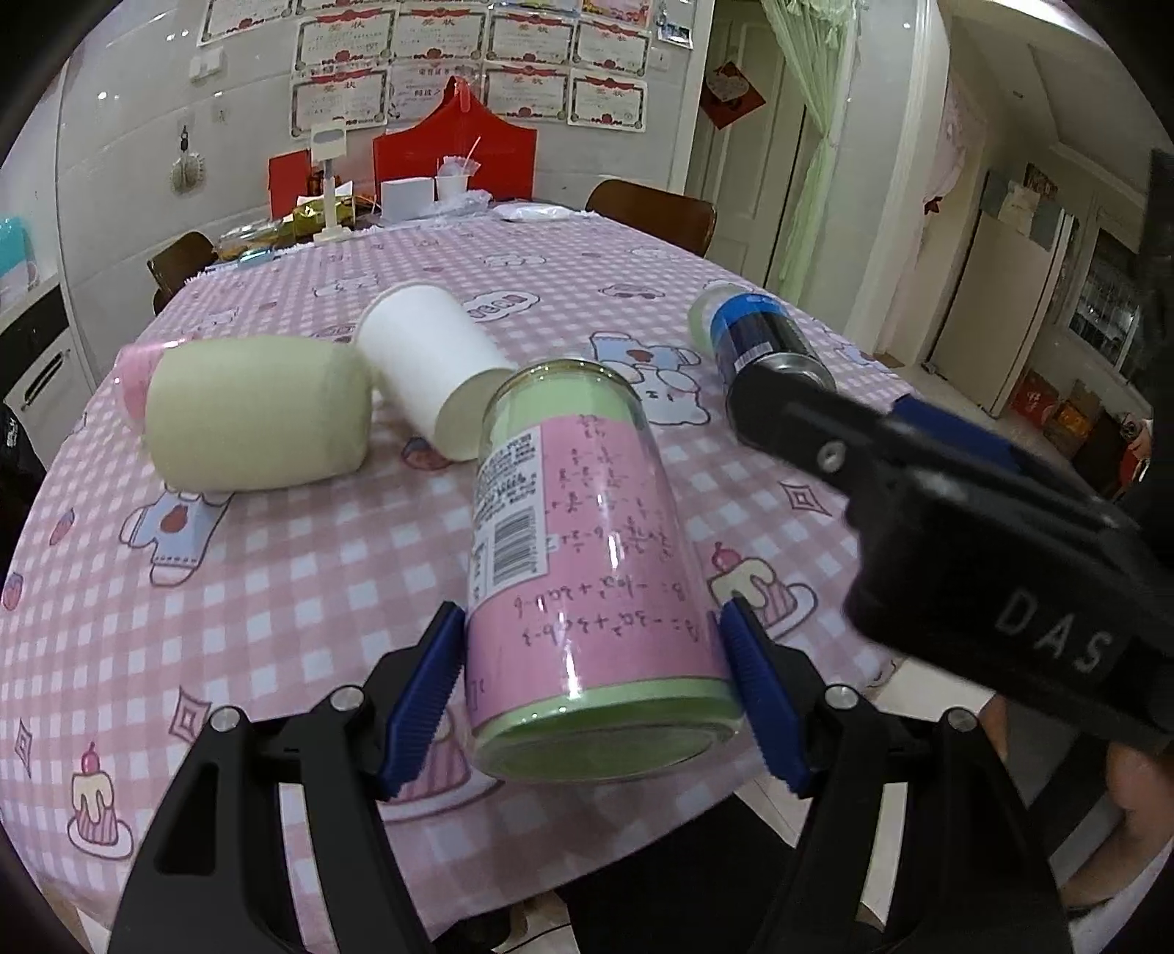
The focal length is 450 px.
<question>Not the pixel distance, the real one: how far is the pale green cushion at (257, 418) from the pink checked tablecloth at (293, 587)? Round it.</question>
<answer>About 3 inches.</answer>
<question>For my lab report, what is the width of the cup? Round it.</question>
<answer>About 2 inches.</answer>
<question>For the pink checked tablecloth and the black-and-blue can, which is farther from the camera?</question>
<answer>The black-and-blue can.</answer>
